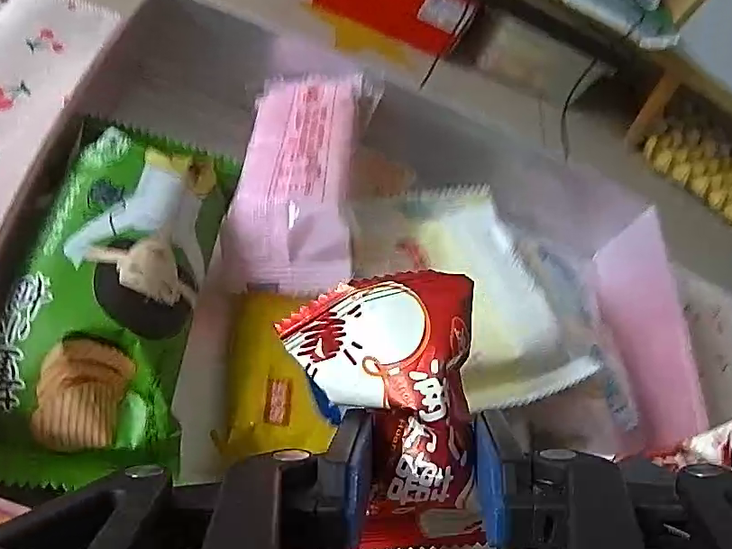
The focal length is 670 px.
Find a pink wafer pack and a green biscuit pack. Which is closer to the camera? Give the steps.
Pink wafer pack: pixel (285, 229), depth ≈ 19.6 cm
Green biscuit pack: pixel (75, 375), depth ≈ 14.2 cm
Comparison: 14.2 < 19.6
Answer: green biscuit pack
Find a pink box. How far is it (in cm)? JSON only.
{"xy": [185, 70], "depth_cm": 25.4}
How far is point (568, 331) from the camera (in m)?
0.247
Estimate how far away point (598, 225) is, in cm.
32.8
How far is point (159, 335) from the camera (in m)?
0.159
